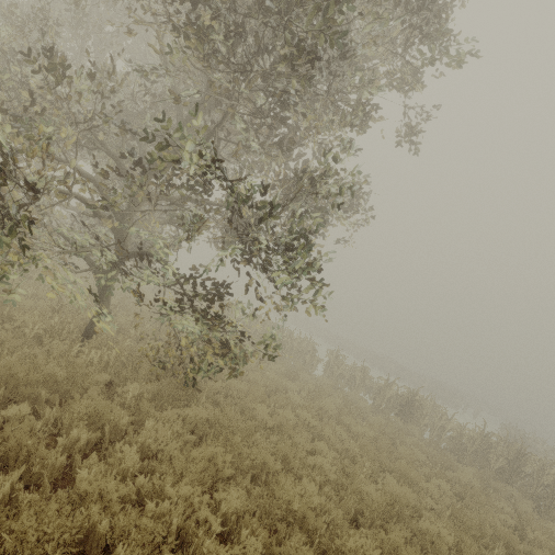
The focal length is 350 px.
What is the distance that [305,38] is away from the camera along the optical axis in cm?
403

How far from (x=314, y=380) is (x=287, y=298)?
11.3 meters

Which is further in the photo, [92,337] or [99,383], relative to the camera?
[92,337]

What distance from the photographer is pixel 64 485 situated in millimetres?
4026

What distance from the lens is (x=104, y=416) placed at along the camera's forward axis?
16.4ft

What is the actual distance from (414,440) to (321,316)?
31.1 ft

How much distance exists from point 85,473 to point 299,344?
14771mm

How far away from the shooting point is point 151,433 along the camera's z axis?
17.4 feet

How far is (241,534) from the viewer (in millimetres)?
3901

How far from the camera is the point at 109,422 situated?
5224 millimetres

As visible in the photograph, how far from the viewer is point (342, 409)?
449 inches

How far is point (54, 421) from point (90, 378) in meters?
0.85

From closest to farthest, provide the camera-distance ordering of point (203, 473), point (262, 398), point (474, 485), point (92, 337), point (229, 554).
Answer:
point (229, 554)
point (203, 473)
point (92, 337)
point (262, 398)
point (474, 485)

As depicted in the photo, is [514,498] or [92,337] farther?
[514,498]

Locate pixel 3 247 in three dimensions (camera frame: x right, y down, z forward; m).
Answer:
(-3.12, -0.33, 3.90)

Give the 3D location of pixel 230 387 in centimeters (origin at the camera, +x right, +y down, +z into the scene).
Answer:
(-125, 294, 912)

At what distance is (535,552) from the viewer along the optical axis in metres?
7.07

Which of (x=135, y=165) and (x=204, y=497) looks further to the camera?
(x=135, y=165)

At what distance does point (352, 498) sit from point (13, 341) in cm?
636

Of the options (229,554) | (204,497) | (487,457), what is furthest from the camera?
(487,457)

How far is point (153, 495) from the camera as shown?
4292 millimetres

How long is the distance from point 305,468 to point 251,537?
3202 mm

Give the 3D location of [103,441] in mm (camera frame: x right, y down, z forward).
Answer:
(-2671, 2526, 5179)
